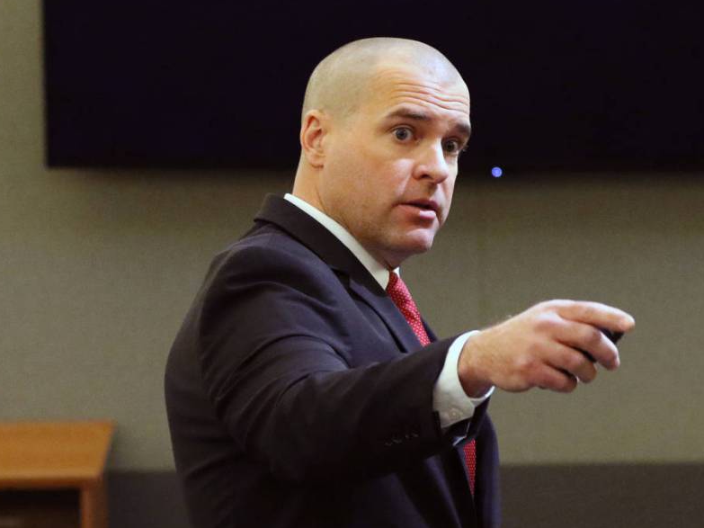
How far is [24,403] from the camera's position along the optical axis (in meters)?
6.80

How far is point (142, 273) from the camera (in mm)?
6852

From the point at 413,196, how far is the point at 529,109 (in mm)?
3599

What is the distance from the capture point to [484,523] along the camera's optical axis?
3.01 meters

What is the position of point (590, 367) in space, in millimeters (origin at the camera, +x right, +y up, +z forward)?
(194, -84, 2022)

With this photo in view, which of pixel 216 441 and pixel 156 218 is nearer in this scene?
pixel 216 441

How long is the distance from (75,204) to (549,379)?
4843 millimetres

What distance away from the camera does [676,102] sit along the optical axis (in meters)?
6.87

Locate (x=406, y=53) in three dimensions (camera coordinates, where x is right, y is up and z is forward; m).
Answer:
(0.07, 0.28, 3.27)

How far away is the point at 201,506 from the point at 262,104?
388 centimetres

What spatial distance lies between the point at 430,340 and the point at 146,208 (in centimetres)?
339

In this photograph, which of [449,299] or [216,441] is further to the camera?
[449,299]

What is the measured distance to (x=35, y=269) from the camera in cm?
679

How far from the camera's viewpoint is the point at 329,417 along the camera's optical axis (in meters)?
2.30

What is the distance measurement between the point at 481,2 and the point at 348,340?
407cm

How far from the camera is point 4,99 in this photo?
671 cm

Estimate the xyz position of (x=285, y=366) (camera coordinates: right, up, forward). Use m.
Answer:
(-0.07, -0.10, 2.43)

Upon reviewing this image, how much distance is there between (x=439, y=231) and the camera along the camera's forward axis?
6909 mm

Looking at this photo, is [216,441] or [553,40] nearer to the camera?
[216,441]

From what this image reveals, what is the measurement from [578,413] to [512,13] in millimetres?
1197

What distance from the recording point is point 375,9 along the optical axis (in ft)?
21.8
